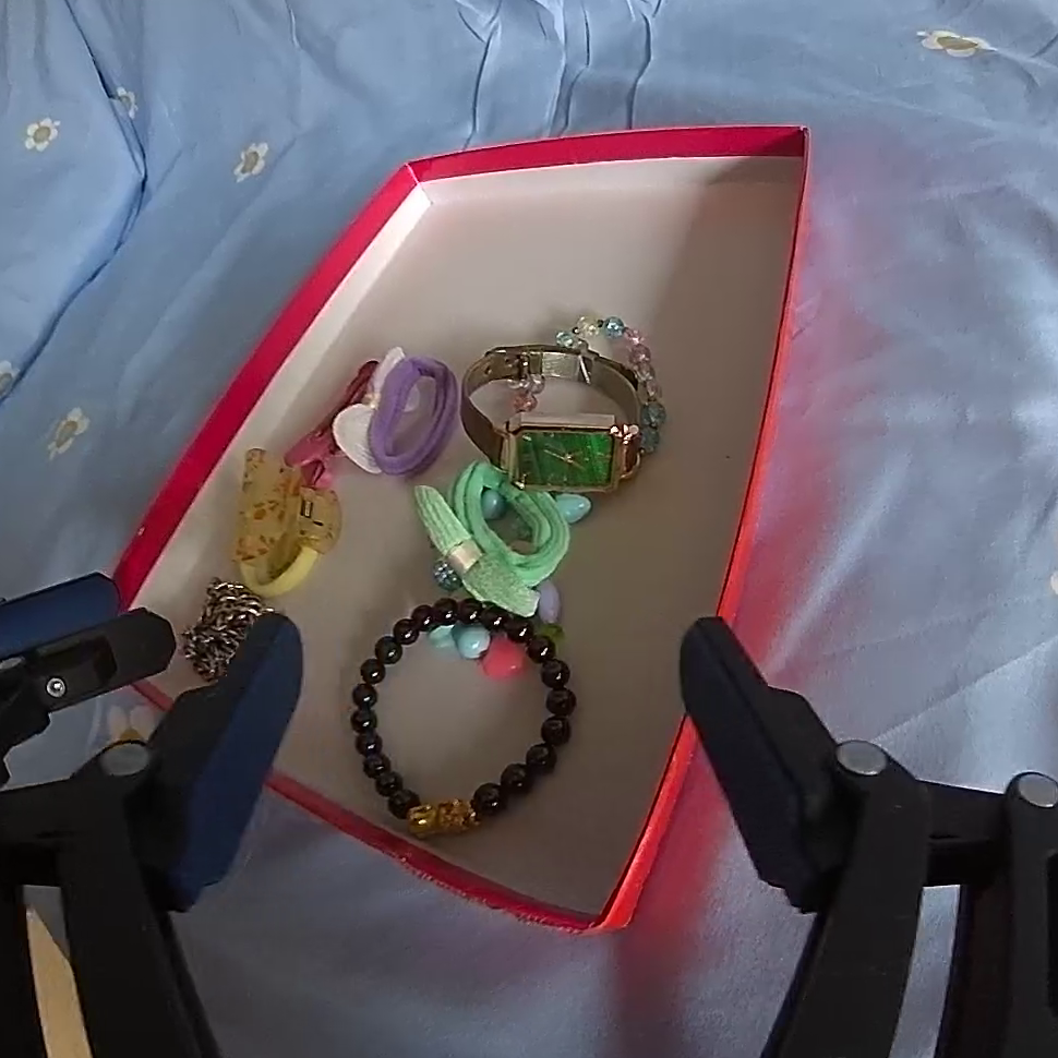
teleop here, will the green-faced watch at pixel (540,451) fit between the pads at 30 mm open?
Answer:
nope
camera to the green-faced watch at pixel (540,451) distance pls
Give it in millimeters. Roughly is fine.
Answer:
189 mm
